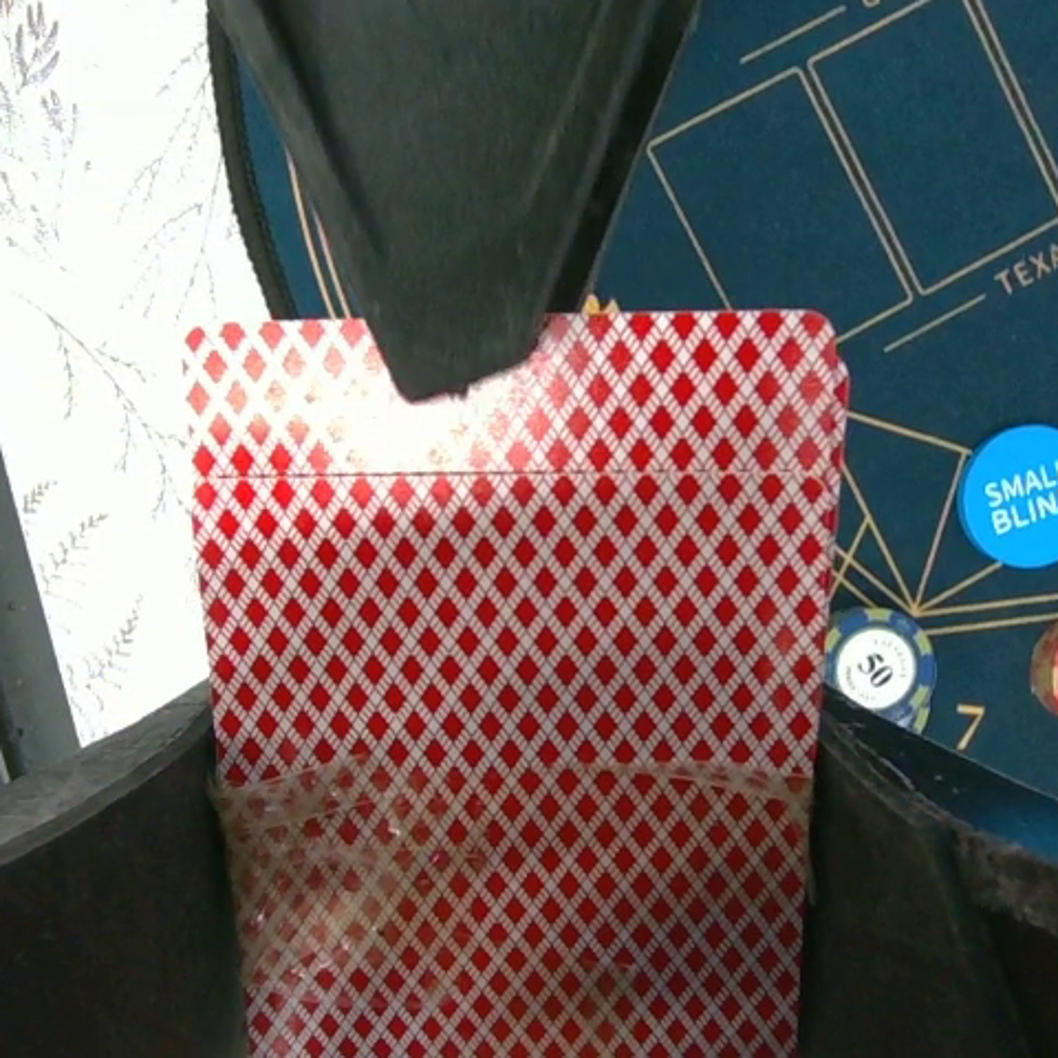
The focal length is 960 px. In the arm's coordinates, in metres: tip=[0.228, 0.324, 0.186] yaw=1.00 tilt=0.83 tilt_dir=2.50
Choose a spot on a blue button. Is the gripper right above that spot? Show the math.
Blue button: pixel (1032, 479)
Spot straight below the gripper: (513, 656)
Offset right in the image ≈ 0.196 m
Offset up in the image ≈ 0.030 m
Image right, in the arm's axes = (cos(yaw), sin(yaw)) = (cos(1.00), sin(1.00)) = (0.540, 0.841)
Image up, in the arm's axes = (-sin(yaw), cos(yaw)) = (-0.841, 0.540)
Move = offset right × image right + offset up × image up = 0.196 × (0.540, 0.841) + 0.030 × (-0.841, 0.540) = (0.081, 0.181) m
Target = tip + move = (0.228, 0.324) + (0.081, 0.181) = (0.309, 0.505) m
Length of the move = √(0.081² + 0.181²) = 0.198 m
Lined up (within 0.02 m)? 0.198 ≥ 0.02, so no
